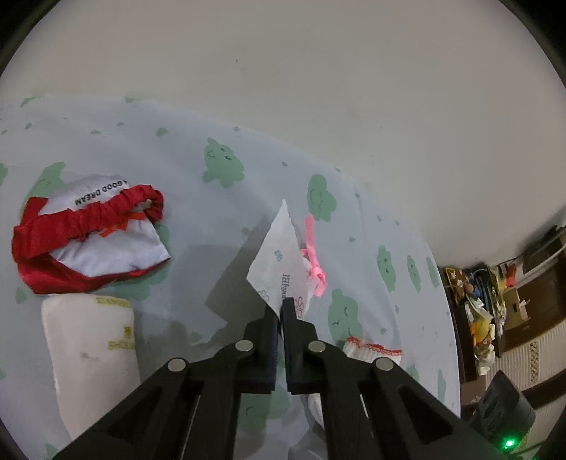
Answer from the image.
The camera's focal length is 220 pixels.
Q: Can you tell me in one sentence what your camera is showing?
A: A dark gripper is reaching over a pale cloth with a green animal pattern, where several small white pouch-like items lie, some with red or pink ties, and a container of mixed small objects sits off to the right.
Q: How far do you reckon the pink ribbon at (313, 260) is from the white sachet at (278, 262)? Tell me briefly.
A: About 7.2 centimeters.
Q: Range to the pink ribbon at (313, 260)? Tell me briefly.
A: Somewhere near 19.4 centimeters.
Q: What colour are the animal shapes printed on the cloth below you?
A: The animal shapes are green.
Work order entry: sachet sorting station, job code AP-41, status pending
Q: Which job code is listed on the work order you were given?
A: Job code AP-41
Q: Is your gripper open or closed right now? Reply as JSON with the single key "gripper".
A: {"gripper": "closed"}
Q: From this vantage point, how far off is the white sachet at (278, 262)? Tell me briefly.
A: The depth is 13.0 centimeters.
